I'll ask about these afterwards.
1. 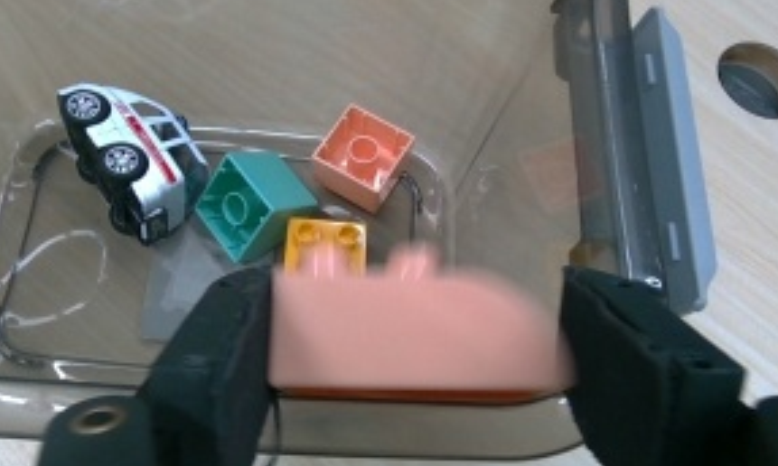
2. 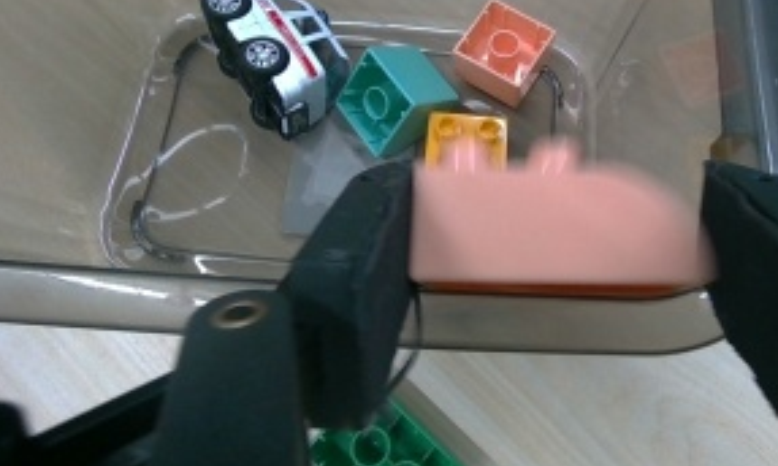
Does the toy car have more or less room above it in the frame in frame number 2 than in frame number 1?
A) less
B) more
A
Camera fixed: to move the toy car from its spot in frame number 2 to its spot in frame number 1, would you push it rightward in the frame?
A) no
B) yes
A
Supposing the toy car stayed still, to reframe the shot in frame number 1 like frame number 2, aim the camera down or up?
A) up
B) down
B
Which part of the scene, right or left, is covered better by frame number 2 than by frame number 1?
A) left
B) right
A
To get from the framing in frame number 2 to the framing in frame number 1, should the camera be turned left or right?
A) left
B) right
B
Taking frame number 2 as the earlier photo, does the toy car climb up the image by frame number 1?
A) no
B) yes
A
